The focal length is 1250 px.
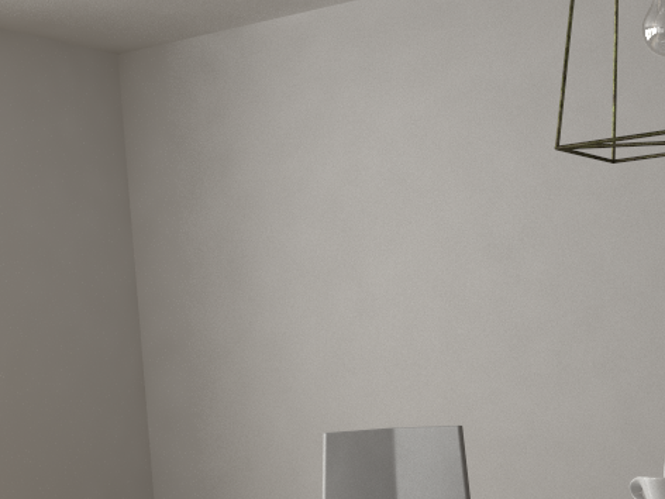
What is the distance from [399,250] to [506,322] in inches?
22.1

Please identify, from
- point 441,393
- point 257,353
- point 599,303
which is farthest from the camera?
point 257,353

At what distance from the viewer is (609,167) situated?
4841 millimetres

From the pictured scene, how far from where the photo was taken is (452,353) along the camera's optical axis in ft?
16.9

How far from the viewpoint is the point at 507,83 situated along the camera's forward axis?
5.05 m

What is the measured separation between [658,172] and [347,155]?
4.37 ft

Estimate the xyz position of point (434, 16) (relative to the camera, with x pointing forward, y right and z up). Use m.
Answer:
(5.21, 0.42, 0.95)

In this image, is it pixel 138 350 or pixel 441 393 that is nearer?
pixel 441 393

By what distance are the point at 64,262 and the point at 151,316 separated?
0.57m

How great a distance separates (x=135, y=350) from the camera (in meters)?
5.89

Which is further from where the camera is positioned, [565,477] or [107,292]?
[107,292]

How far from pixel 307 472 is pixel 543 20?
2.15 m

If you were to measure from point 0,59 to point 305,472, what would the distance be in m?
2.20

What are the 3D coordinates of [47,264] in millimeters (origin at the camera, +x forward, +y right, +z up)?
(5414, -1241, -65)

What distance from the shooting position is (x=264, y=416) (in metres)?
5.59

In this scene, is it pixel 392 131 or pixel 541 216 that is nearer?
pixel 541 216

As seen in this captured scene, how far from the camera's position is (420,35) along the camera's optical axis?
17.2 ft

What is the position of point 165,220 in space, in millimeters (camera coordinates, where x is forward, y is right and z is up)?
(5864, -783, 134)

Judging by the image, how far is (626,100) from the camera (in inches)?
190

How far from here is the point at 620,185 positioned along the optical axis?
482cm

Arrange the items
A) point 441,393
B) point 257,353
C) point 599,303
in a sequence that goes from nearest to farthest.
1. point 599,303
2. point 441,393
3. point 257,353

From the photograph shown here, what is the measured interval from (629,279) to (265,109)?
180 centimetres

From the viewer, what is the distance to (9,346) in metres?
5.16
